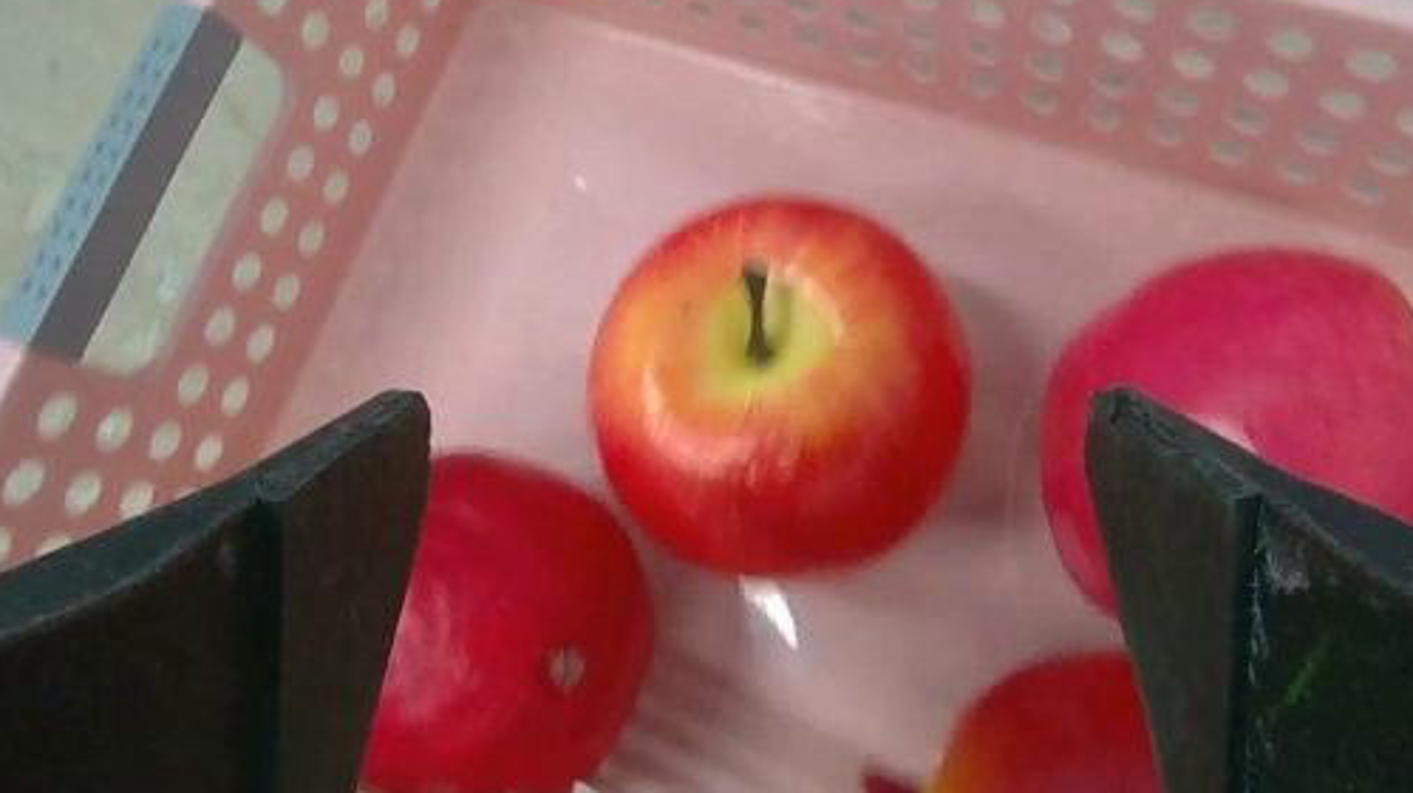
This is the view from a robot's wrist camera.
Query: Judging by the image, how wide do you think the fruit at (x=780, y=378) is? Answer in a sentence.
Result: I'd estimate 74mm.
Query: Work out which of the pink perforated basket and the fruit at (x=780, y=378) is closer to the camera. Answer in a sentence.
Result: The fruit is nearer the lens.
